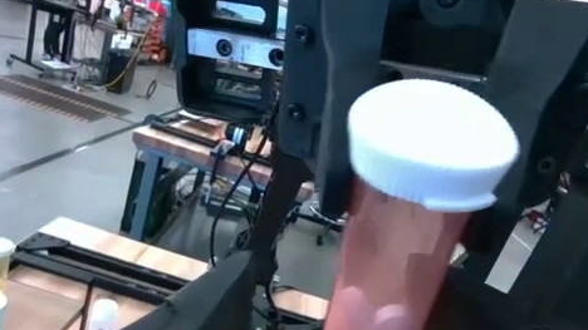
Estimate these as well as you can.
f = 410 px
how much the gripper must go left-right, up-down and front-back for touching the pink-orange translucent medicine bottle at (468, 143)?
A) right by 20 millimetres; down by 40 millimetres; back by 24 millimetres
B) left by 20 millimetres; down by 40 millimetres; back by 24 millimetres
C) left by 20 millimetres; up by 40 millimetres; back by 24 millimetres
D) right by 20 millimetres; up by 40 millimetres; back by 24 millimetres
D
